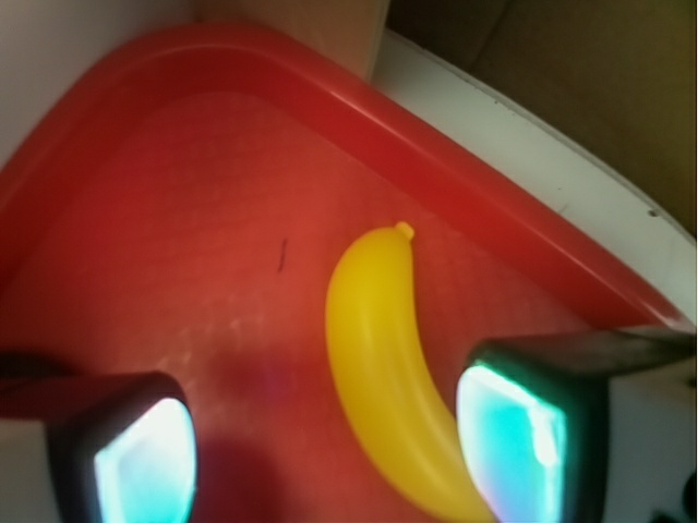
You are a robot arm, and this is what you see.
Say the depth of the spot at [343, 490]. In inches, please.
4.4 in
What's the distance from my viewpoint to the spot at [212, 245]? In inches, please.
4.9 in
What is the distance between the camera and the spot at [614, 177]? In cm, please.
14.4 cm
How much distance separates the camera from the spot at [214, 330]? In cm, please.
12.0 cm
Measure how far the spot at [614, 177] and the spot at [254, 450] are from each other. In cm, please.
17.8 cm
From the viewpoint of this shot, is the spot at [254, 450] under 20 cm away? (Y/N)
Y
